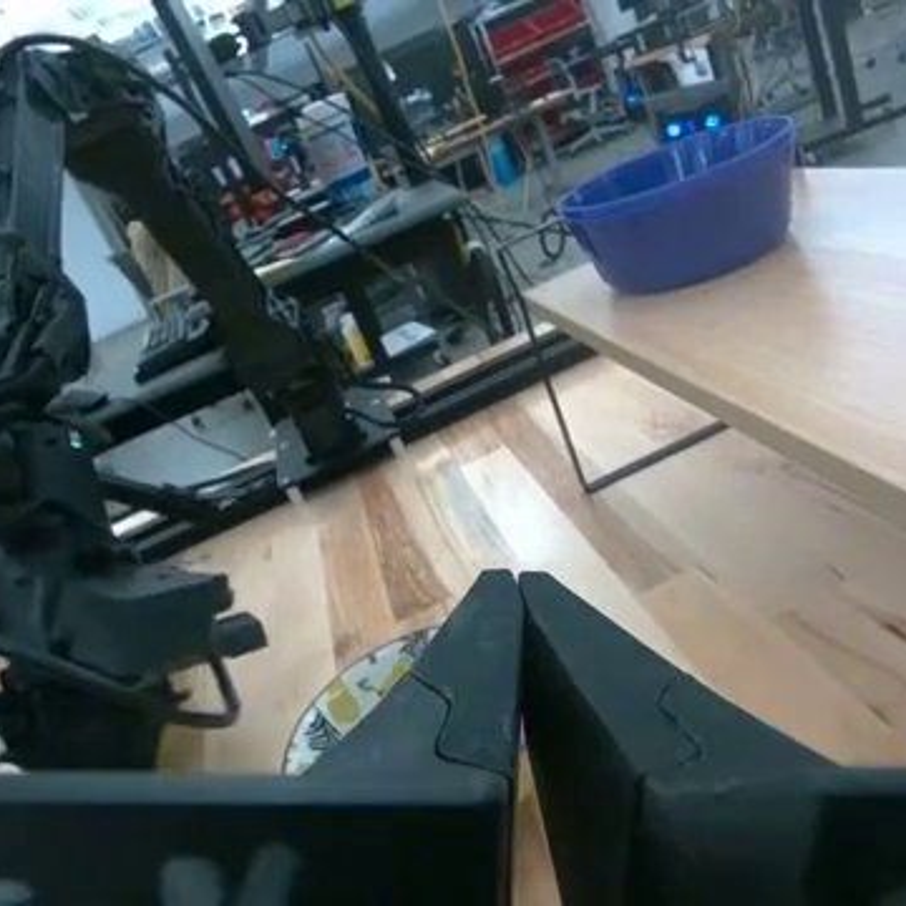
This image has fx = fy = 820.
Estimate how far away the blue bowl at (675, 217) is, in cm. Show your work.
Actual size ≈ 10.0 cm
Edges: (587, 251), (791, 172)
Size in the image = sqrt((791 - 587)^2 + (251 - 172)^2) = 219 px
Depth = focal length * actual size / size in the image = 820 * 10.0 / 219 = 37.4 cm
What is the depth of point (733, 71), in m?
4.262
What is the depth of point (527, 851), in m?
0.325
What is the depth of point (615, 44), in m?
4.260
